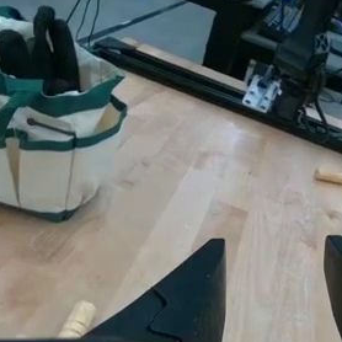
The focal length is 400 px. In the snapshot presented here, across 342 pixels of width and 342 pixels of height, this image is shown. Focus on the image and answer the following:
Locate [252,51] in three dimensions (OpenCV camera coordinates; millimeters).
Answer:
(209, -305, 1002)

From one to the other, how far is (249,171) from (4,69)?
0.34 metres

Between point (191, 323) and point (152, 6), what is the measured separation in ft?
14.55

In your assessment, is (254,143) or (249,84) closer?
(254,143)

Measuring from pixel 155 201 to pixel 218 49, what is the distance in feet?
2.27

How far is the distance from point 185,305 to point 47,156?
302 millimetres

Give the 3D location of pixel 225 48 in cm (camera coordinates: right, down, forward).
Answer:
(14.5, -31.9, 103.6)

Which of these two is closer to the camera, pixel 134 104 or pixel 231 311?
pixel 231 311

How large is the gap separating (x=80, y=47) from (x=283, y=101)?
433mm

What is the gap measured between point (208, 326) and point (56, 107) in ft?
0.91

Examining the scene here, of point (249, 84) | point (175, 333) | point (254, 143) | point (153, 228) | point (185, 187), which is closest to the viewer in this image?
point (175, 333)

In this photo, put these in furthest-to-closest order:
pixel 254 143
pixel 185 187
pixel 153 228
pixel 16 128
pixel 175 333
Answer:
pixel 254 143, pixel 185 187, pixel 153 228, pixel 16 128, pixel 175 333

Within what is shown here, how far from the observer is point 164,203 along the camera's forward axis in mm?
470

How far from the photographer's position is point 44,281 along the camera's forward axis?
0.35m

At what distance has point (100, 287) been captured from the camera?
356 millimetres

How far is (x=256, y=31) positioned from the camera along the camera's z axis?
100.8cm

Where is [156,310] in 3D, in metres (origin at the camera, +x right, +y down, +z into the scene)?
(-0.002, 0.023, 0.067)

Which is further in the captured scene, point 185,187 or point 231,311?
point 185,187

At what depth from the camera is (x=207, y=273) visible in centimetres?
8.1

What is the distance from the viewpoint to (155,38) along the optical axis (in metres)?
3.66

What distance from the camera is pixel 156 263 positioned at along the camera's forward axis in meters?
0.39

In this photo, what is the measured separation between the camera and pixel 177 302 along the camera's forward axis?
0.07m

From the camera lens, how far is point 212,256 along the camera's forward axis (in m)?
0.09
